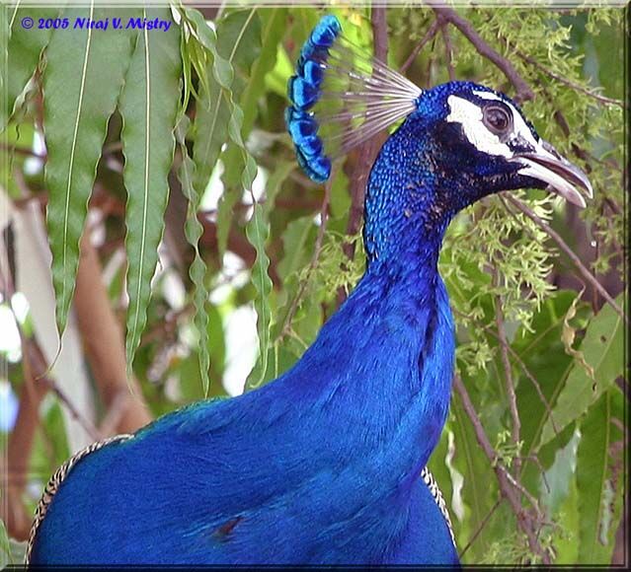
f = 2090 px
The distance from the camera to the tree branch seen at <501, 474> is 1.22 m.
